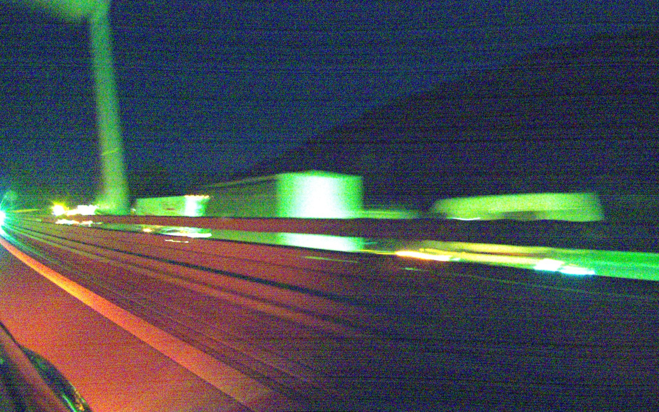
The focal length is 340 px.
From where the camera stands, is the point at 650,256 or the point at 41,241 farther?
the point at 650,256

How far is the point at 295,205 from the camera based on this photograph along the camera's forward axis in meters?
9.67

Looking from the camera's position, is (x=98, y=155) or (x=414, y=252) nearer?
(x=414, y=252)

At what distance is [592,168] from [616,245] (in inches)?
3163

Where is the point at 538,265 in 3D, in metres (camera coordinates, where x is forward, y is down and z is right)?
(2.07, 0.36, 1.29)

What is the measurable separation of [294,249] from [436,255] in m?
7.35

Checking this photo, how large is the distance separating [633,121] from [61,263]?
8587 centimetres

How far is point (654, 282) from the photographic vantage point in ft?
5.43

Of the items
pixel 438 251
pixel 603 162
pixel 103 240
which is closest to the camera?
pixel 438 251

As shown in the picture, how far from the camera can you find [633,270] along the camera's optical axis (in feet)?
5.94

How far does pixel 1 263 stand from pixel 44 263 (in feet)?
5.15

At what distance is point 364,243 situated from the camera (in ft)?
12.3

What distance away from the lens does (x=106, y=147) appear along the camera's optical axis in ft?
33.7

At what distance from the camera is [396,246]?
2759 mm

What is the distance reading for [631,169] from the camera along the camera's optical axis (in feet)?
199

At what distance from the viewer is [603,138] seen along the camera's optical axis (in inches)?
2598

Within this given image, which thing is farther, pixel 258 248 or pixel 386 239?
pixel 258 248

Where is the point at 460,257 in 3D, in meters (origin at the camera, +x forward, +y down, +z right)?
(2.35, 0.35, 0.94)

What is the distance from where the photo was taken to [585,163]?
65.4m

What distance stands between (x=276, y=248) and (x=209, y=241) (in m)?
3.69

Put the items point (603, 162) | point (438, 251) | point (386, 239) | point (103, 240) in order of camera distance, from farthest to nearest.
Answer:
point (603, 162) → point (103, 240) → point (386, 239) → point (438, 251)

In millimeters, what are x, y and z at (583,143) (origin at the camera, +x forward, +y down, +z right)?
(70231, -12200, 53193)

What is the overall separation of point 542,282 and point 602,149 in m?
83.3
